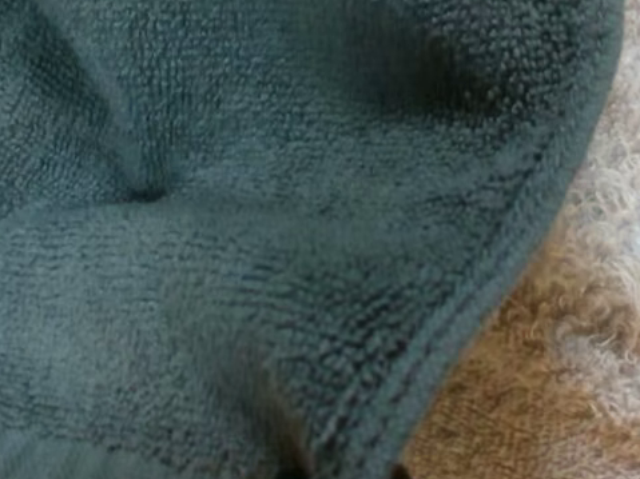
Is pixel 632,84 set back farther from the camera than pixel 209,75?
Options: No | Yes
Yes

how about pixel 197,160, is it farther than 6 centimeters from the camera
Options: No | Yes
Yes

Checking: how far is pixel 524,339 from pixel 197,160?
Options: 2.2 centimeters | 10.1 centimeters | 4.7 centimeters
10.1 centimeters

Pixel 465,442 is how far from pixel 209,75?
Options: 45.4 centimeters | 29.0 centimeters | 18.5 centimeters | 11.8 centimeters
11.8 centimeters

